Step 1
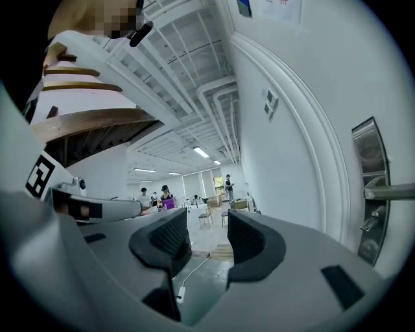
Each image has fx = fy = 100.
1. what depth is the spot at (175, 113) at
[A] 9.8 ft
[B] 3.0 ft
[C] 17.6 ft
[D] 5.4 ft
[D]
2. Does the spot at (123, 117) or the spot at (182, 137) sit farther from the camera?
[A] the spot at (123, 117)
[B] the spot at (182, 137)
[B]
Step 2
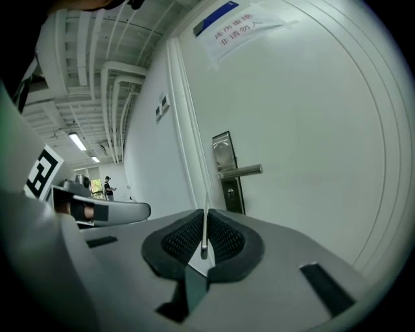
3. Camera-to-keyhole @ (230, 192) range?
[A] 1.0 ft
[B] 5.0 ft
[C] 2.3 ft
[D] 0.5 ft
[A]
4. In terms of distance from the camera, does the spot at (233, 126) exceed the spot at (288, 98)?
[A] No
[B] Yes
[B]
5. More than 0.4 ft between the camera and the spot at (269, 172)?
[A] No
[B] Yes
[B]
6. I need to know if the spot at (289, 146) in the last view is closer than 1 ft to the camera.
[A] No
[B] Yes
[B]
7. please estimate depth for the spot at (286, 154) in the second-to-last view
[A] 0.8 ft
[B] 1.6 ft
[B]
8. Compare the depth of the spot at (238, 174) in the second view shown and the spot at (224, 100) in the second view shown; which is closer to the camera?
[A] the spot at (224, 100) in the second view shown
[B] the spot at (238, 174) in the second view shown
[B]
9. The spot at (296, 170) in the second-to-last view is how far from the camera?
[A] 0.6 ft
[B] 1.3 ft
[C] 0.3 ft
[B]
